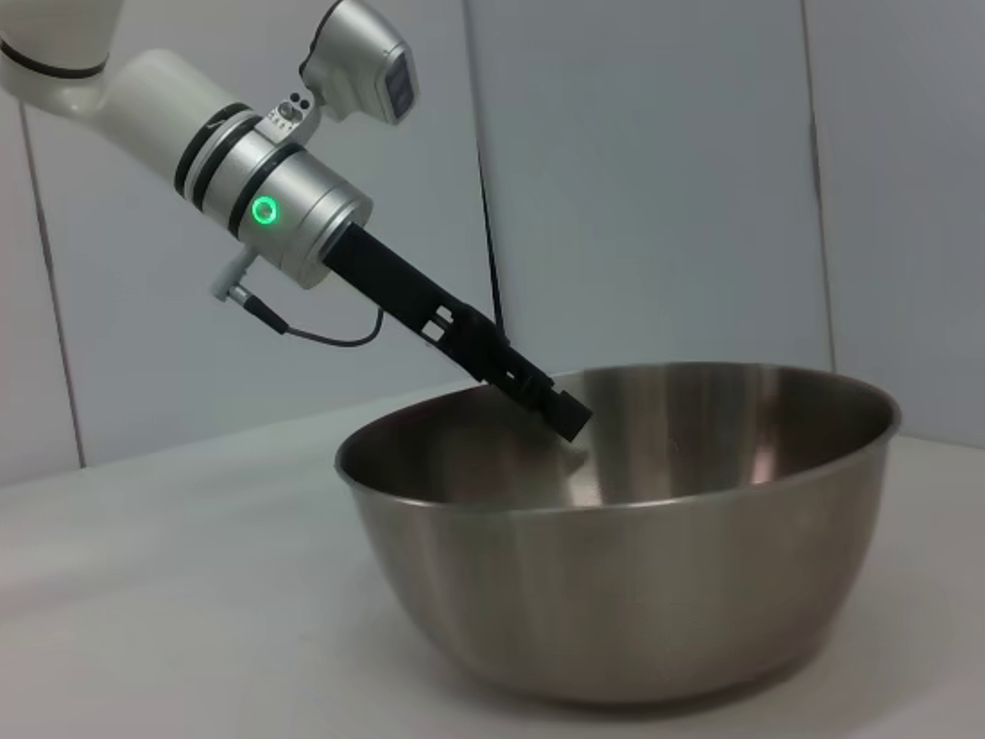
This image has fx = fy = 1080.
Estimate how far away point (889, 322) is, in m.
0.643
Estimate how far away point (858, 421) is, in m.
0.420
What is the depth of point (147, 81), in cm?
51.7
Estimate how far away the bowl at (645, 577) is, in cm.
37.6
